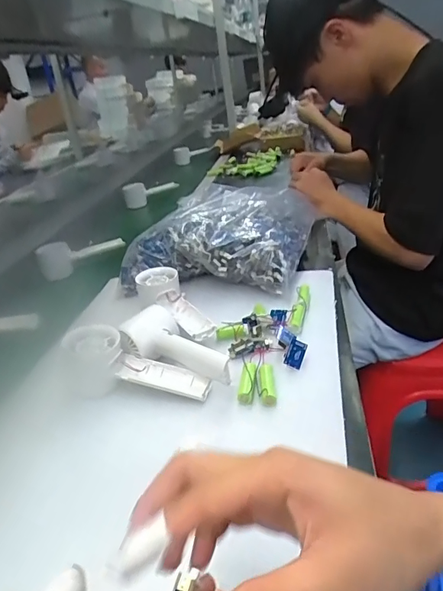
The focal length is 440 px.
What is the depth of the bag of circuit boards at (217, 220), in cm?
77.9
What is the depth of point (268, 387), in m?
0.438
